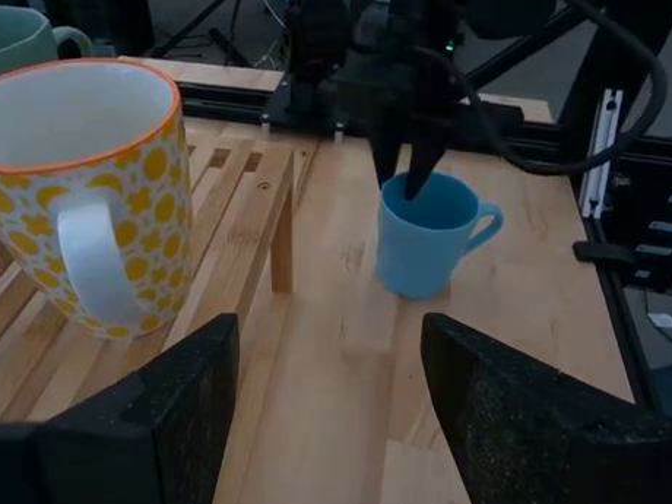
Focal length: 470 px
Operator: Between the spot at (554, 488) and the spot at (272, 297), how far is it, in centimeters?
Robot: 41 centimeters.
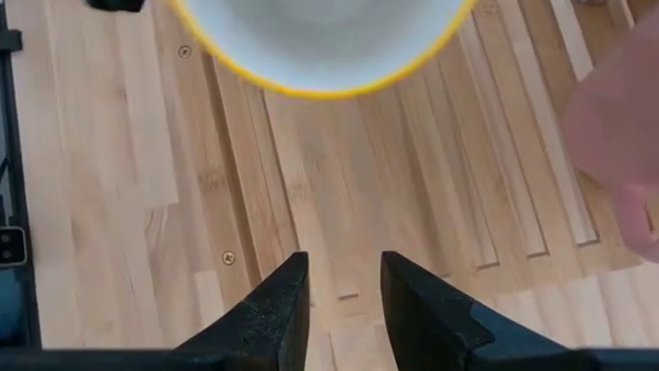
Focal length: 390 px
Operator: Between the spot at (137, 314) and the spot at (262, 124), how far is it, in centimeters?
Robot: 30 centimeters.
